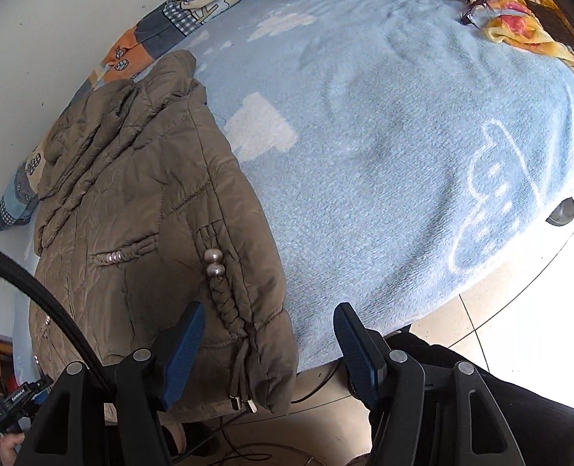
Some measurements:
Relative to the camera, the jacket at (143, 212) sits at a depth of 18.2 cm.
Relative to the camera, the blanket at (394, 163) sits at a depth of 16.2 cm.
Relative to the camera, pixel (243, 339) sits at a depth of 13.7 cm.
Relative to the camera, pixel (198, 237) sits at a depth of 15.1 cm.
